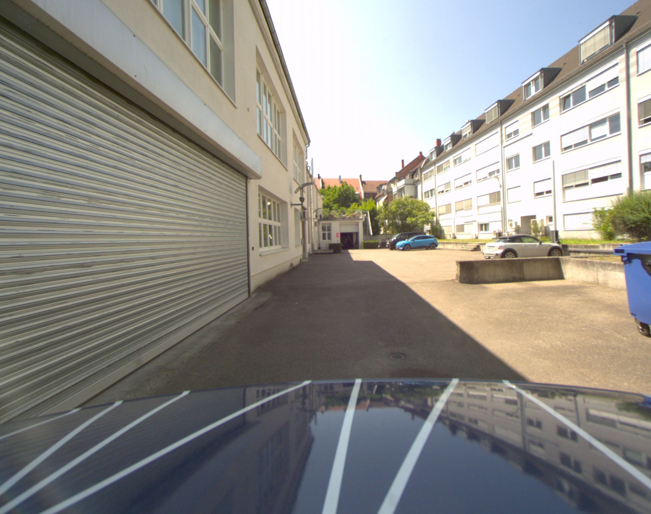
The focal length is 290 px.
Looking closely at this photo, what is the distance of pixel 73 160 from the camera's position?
9.65 feet

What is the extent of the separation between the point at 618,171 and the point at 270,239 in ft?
70.7

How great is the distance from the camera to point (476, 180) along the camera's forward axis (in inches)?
1221

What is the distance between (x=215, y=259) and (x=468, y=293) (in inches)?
243

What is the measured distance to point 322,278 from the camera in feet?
37.3

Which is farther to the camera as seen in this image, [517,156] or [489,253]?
[517,156]

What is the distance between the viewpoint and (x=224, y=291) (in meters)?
6.48

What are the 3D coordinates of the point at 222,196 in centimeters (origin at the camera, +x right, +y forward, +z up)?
(-211, 627, 130)

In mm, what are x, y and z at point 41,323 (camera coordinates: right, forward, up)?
(-2329, 2752, -539)

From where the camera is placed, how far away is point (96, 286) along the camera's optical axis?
329 centimetres

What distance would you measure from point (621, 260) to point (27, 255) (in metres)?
6.60

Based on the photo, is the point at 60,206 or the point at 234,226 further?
the point at 234,226

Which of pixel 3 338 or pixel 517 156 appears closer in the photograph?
pixel 3 338

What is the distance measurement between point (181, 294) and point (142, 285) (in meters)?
0.89

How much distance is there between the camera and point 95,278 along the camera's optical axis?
326cm

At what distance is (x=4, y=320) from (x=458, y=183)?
39938 millimetres

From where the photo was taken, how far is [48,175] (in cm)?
277

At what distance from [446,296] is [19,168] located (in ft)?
24.1

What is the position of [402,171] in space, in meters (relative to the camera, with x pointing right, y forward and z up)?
(17.30, 60.23, 18.90)

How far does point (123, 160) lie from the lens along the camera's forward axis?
354cm

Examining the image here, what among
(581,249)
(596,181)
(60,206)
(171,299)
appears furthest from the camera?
(596,181)

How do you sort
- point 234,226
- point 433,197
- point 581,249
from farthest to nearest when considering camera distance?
point 433,197 > point 581,249 > point 234,226

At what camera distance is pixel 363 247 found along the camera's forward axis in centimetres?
3517
